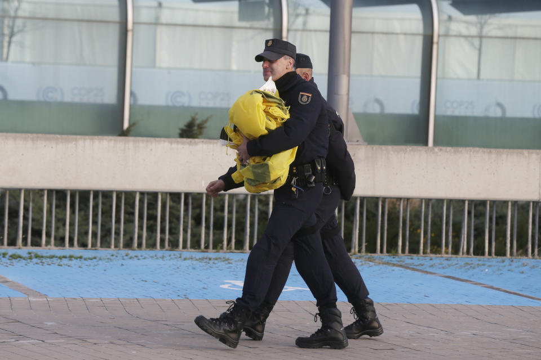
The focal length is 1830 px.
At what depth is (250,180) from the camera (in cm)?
966

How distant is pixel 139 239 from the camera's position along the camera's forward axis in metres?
20.0

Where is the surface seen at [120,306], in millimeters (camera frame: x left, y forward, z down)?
(1000, 12187, 843)

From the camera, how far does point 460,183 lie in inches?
784

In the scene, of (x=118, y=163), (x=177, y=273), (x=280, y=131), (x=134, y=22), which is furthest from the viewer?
(x=134, y=22)

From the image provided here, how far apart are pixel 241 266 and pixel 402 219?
12.8ft

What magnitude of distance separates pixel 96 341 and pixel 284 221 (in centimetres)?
119

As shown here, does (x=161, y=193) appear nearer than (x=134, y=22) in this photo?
Yes

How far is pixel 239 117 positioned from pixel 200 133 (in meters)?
14.6

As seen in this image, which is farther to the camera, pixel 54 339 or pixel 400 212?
pixel 400 212

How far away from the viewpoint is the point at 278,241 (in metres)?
9.74

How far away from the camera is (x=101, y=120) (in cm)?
2511

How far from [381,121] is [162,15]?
12.4 feet

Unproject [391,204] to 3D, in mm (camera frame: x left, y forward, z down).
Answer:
(-1374, 20703, 277)

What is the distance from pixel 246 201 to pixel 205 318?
1058 cm

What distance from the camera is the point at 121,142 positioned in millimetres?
18937

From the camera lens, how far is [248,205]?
64.1ft

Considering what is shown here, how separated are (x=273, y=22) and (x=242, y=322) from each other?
15585mm

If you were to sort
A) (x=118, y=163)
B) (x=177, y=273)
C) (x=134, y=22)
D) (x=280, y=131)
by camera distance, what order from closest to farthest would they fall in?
(x=280, y=131), (x=177, y=273), (x=118, y=163), (x=134, y=22)

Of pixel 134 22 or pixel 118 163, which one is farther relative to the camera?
pixel 134 22

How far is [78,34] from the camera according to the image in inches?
977

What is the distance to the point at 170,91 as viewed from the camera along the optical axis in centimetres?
2539

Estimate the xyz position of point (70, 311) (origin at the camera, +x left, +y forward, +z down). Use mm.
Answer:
(1269, 11617, 839)
